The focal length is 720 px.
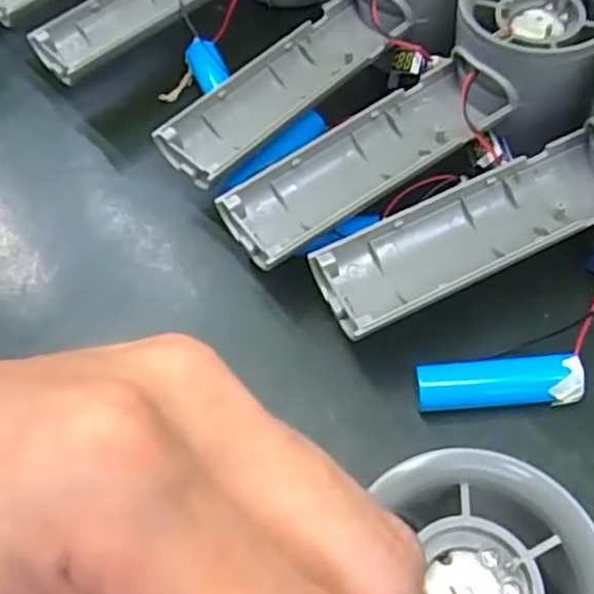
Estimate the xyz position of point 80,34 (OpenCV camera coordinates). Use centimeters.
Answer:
(-9.2, -11.2, 30.8)

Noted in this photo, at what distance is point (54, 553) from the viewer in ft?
0.323

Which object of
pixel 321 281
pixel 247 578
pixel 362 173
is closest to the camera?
pixel 247 578

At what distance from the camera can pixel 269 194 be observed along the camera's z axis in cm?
25.3

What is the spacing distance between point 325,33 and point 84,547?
0.247 meters

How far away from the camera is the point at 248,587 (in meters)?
0.101

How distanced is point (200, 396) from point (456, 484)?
7.9cm

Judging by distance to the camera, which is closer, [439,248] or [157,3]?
[439,248]

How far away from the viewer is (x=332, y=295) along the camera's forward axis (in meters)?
0.231

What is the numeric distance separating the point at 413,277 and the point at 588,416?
0.070 metres

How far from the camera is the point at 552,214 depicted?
0.238 metres

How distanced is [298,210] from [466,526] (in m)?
0.129

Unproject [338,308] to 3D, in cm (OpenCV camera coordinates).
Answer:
(1.3, 0.4, 23.0)

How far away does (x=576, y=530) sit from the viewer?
153 mm

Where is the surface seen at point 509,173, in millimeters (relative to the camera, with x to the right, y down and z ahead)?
(72, -42, 242)

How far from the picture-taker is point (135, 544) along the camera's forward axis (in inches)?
3.83

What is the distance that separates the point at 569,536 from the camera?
15.4 cm

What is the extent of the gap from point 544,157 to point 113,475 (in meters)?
0.198

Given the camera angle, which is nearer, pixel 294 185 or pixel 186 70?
pixel 294 185

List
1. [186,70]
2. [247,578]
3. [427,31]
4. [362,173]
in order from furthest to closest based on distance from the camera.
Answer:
[186,70] > [427,31] > [362,173] > [247,578]

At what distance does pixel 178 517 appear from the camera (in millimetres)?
99

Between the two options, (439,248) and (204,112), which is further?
(204,112)

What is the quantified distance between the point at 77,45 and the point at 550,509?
0.863 feet
